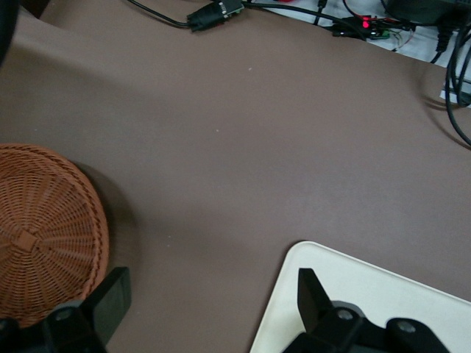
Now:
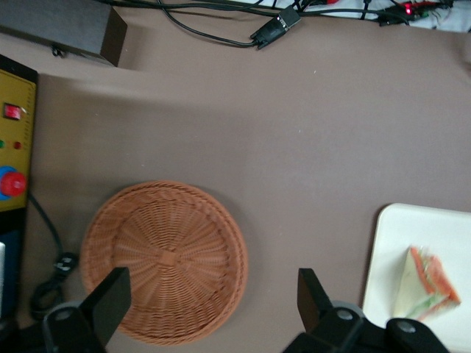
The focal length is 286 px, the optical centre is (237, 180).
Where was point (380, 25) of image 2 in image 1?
[333, 35]
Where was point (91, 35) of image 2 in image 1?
out of view
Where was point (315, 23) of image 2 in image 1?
[261, 18]
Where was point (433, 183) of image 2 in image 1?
[363, 227]
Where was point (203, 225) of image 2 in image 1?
[76, 211]
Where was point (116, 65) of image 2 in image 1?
[38, 16]
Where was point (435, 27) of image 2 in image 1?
[395, 50]
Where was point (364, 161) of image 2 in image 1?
[285, 182]
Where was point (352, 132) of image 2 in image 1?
[278, 145]
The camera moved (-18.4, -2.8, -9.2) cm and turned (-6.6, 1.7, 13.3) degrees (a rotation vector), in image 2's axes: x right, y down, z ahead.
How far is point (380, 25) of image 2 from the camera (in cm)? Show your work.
Same point in image 1: (333, 35)
Lens distortion: small
With the camera's turn undone = (333, 35) rotated by (6.6, -1.7, -13.3) degrees = (288, -27)
Disparity in x = 288 - 380 = -92 px
Pixels from centre = 288 - 237 = 51 px
Depth = (focal length · move right - pixels from centre · move ahead) / disparity = (286 · (-18.4) - 51 · (-9.2)) / (-92) = (-5262.4 - (-469.2)) / (-92) = -4793.2 / (-92) = 52.1 cm
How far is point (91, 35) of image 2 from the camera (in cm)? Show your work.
Same point in image 1: out of view, so can't triangulate
Estimated depth ≈ 45.1 cm
